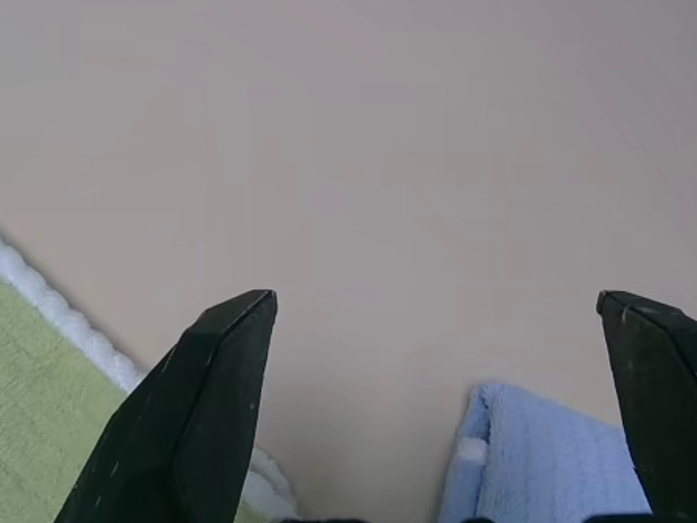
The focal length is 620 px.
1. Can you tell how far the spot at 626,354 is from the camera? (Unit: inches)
4.3 inches.
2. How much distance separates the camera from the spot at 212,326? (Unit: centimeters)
10.3 centimeters.
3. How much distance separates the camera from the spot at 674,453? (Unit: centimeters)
9.0 centimeters.
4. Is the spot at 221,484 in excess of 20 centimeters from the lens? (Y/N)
N.
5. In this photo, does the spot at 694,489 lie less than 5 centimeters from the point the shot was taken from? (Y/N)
N.
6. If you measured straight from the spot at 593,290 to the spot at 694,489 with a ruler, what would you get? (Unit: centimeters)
28.3 centimeters.
